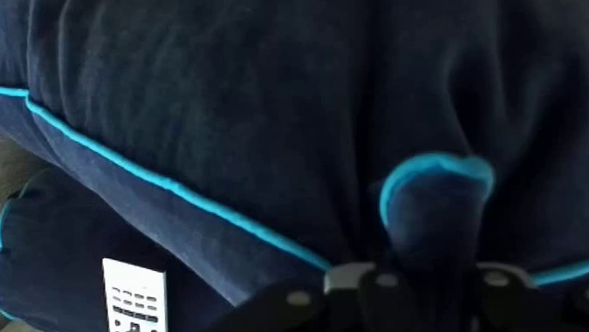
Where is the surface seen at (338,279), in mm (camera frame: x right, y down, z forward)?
(9, 24, 131)

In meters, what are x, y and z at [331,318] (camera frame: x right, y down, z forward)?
(0.007, 0.029, 0.121)

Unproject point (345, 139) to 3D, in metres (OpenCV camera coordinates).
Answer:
(0.013, -0.007, 0.164)

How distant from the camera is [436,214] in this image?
5.34 inches

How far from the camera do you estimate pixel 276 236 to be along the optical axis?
15.9 cm

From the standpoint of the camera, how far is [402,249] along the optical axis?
0.452 feet

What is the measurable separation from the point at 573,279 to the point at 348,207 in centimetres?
6.0

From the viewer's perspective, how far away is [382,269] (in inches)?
5.19

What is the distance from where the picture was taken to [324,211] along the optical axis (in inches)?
6.26

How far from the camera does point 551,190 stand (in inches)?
6.44

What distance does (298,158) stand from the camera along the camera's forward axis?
0.164 meters

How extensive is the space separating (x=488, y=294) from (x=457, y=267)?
0.044ft

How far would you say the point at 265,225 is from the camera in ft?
0.526

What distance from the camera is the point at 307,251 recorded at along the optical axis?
0.155m
